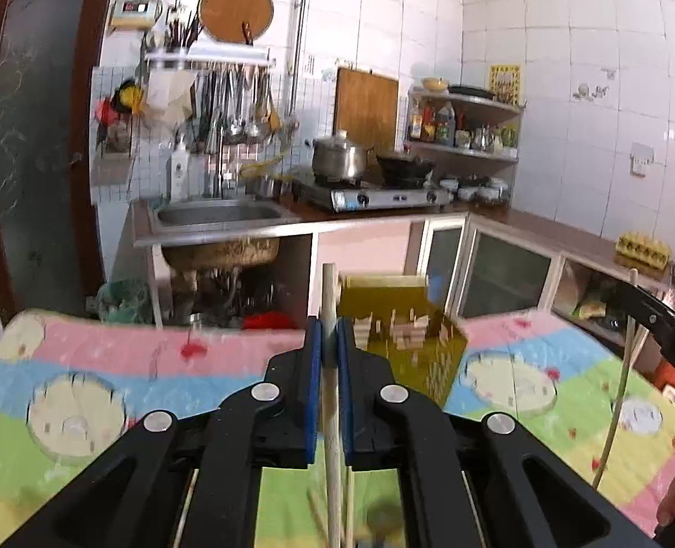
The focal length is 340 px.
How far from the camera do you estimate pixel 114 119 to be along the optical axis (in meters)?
1.04

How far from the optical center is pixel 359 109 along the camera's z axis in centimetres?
174.6

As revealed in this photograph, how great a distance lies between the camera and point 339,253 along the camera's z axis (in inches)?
54.74

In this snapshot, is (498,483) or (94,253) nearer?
(498,483)

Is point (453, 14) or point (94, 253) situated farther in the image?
point (453, 14)

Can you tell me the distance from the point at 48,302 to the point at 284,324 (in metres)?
1.19

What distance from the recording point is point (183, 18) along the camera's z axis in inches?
41.87

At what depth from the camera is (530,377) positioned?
45.7 centimetres

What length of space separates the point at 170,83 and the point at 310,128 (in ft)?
2.53

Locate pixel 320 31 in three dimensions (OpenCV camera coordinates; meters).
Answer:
(-0.083, -1.244, 1.456)

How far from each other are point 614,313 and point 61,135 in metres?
2.60

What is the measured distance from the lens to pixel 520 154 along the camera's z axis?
74.76 inches

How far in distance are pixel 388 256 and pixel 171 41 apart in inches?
53.95

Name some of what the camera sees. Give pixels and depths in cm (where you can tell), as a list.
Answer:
- utensil rack (216, 99): 128.1 cm
- pale chopstick (328, 293): 12.8 cm
- gas stove (373, 194): 139.7 cm
- steel sink (216, 214): 121.8 cm
- colourful cloth-covered table (67, 389): 32.5 cm
- yellow perforated utensil holder (400, 339)

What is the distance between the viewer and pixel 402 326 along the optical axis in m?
0.41

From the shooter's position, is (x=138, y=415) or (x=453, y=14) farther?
(x=453, y=14)

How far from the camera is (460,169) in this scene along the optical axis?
7.327 ft

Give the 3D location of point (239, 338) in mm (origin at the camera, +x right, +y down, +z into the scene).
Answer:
(-147, 100, 502)
